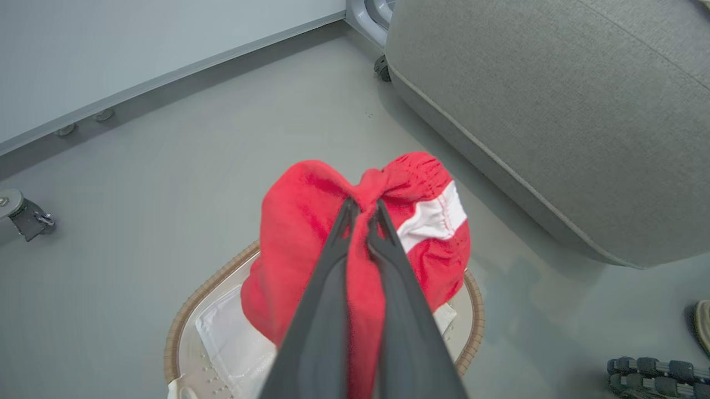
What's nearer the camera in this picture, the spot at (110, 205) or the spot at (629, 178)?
The spot at (629, 178).
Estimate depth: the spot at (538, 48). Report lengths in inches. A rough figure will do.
Approximately 12in.
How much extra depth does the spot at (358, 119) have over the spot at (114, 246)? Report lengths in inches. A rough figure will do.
Approximately 7in.
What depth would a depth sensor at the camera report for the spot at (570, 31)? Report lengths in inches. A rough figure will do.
Approximately 11in.
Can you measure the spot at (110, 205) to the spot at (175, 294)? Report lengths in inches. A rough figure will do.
Approximately 8in.
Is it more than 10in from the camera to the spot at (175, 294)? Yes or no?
Yes.
